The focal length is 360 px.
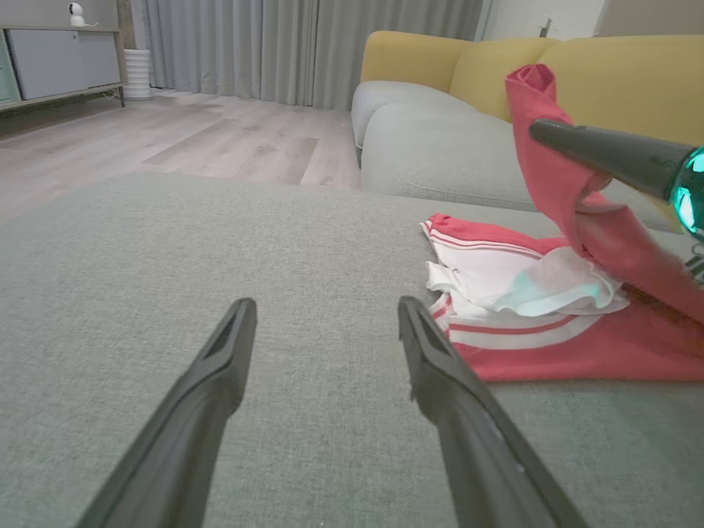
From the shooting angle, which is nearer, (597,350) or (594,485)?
(594,485)

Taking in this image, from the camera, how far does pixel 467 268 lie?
0.274 meters

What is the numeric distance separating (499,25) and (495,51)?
1.139 metres

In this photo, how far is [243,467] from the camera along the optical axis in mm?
150

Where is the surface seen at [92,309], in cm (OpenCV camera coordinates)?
(-16.6, 2.9, 21.3)

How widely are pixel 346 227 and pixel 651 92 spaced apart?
0.957 m

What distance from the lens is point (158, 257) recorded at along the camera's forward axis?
0.267 metres

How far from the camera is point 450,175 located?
0.681m

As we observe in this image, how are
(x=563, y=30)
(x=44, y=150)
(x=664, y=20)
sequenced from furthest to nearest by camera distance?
(x=563, y=30)
(x=44, y=150)
(x=664, y=20)

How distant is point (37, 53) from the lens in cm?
166.7

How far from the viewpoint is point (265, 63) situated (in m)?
3.308

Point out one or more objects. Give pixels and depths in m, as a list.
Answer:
- garment (516, 345): 0.218 m

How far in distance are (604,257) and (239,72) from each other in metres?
3.797

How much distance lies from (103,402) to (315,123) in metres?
2.820

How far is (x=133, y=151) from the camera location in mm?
1673

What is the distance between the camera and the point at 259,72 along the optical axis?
3.342m

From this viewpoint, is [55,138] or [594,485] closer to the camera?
[594,485]

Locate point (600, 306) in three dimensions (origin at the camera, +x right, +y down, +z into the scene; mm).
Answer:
(155, 27, 231)
